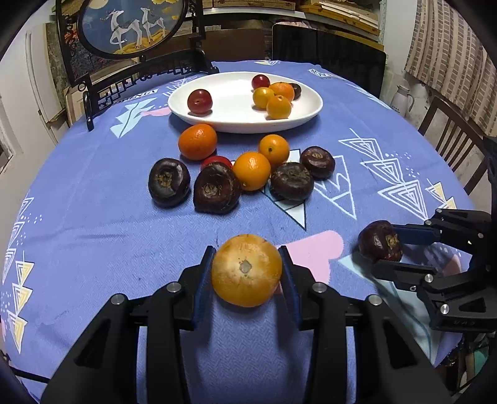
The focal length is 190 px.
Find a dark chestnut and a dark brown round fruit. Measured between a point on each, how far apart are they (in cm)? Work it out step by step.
Dark chestnut: at (216, 188), depth ≈ 15.6 cm
Dark brown round fruit: at (316, 159), depth ≈ 18.9 cm
Gap in the image plane ≈ 10.5 cm
Depth gap = 18.9 − 15.6 = 3.3 cm
Distance = √(gap in the image plane² + depth gap²) = √(10.5² + 3.3²) = 11.0 cm
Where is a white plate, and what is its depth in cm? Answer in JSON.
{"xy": [233, 114], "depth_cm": 27.2}
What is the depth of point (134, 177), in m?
0.200
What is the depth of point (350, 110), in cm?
31.5
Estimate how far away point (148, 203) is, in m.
0.176
